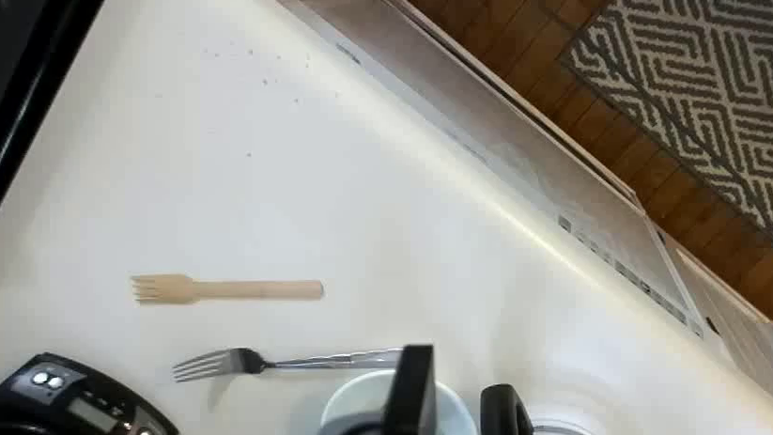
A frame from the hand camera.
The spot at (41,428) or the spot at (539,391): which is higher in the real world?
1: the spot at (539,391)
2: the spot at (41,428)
2
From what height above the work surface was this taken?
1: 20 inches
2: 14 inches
1
